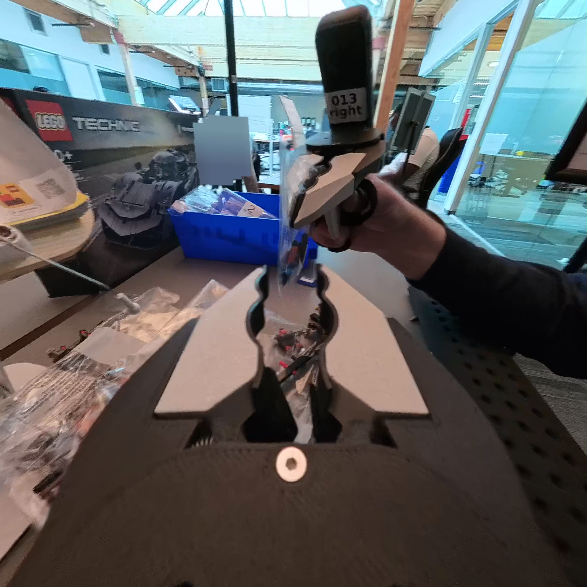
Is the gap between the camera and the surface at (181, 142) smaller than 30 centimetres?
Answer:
Nope
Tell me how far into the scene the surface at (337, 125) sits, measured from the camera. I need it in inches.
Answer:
That's 10.2 inches.
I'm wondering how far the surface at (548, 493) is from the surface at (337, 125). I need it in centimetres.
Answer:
I'd say 36.4 centimetres.
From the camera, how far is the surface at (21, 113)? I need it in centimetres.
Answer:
I'd say 27.2 centimetres.
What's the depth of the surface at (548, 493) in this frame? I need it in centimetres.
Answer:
Roughly 18.4 centimetres from the viewpoint.
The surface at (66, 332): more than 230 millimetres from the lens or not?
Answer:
Yep
